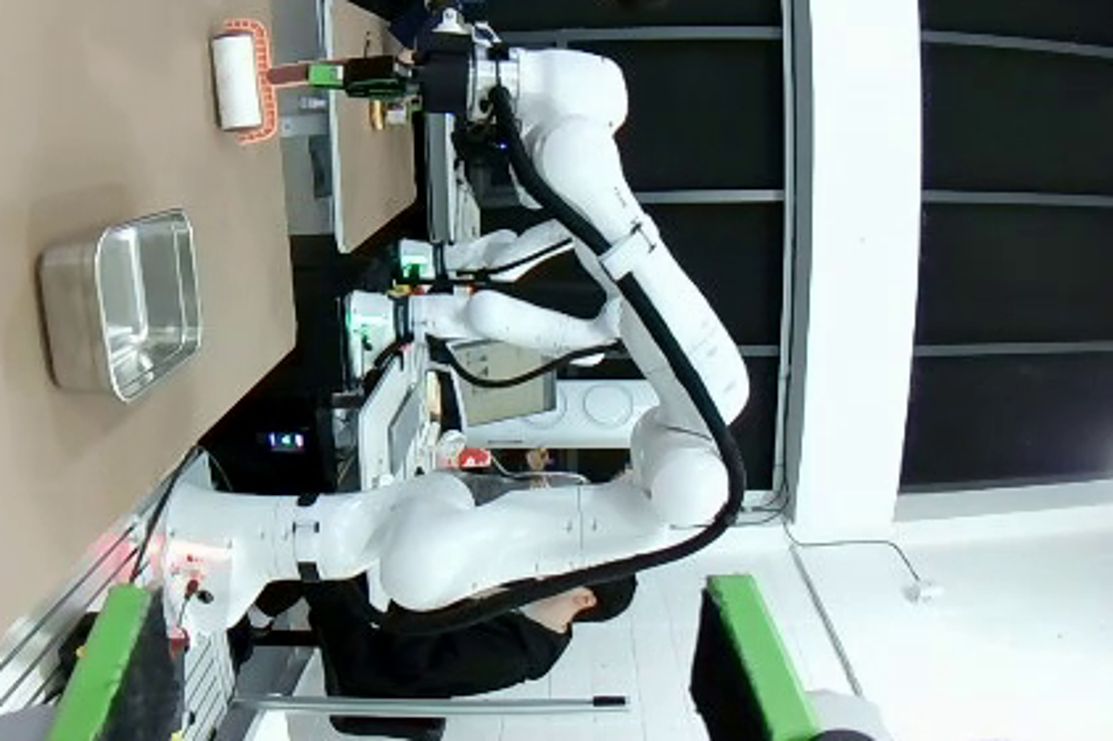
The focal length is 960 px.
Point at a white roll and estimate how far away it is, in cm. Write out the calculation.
Position in the image: (233, 51)
Endpoints: (231, 35), (241, 127)
Size in pixels = sqrt((241 - 231)**2 + (127 - 35)**2) = 93 px
Real size ~ 10.4 cm
Depth = focal length * real size / size in pixels = 960 * 10.4 / 93 = 107.4 cm
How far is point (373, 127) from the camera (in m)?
2.453
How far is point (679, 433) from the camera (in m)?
1.046
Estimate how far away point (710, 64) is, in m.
4.111
